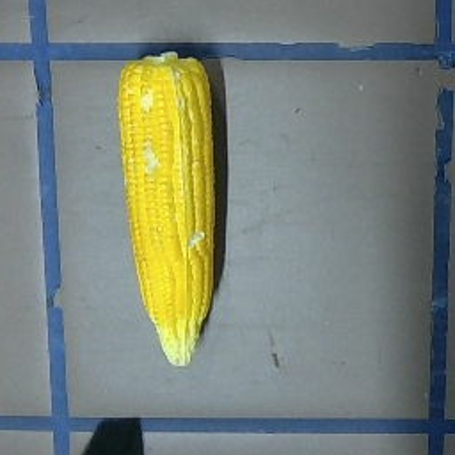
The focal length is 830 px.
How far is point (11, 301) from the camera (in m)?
0.453
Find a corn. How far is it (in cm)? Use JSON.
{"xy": [164, 91], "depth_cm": 39.0}
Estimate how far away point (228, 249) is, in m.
0.444
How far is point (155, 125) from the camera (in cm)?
39.1
